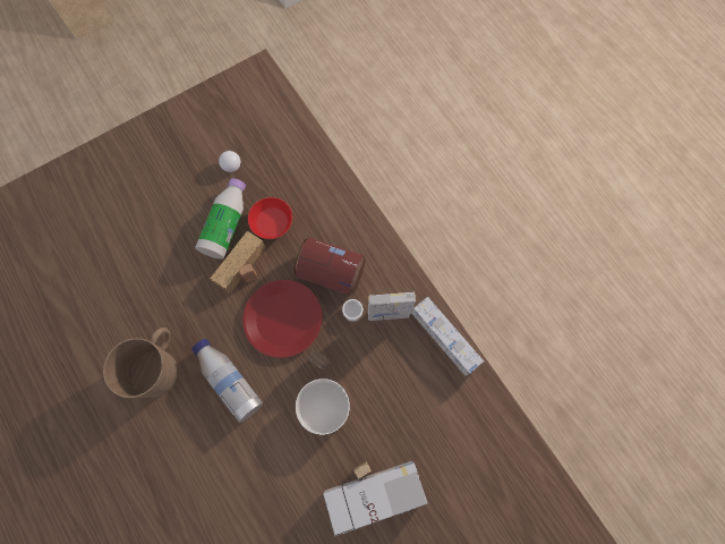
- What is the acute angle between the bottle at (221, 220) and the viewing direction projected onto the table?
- 16 deg
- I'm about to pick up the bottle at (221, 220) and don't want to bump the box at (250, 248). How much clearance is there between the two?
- 9 millimetres
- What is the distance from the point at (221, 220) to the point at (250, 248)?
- 73 millimetres
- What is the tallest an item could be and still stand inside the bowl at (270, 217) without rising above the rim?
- 21 millimetres
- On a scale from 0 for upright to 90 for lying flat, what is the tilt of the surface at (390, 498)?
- 90 deg
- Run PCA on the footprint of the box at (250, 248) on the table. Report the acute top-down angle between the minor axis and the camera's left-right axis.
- 33 deg
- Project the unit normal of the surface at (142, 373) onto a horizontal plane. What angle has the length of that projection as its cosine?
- 90 deg
